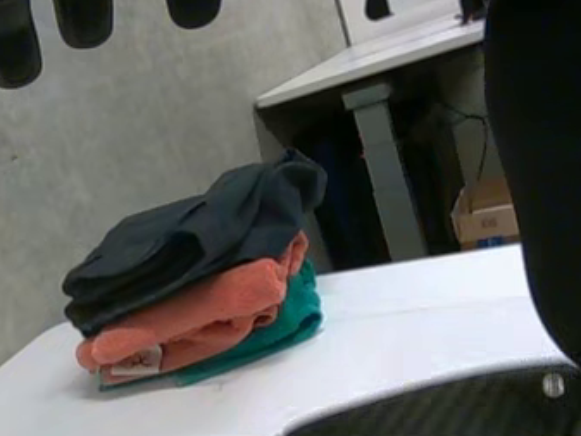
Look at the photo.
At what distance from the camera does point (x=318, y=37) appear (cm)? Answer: About 247 cm.
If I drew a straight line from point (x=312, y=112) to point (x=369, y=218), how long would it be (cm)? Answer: Around 35 cm.
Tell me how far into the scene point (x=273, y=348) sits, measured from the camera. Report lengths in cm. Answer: Estimated at 64 cm.
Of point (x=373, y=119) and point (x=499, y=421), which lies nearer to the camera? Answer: Pretty sure it's point (x=499, y=421).
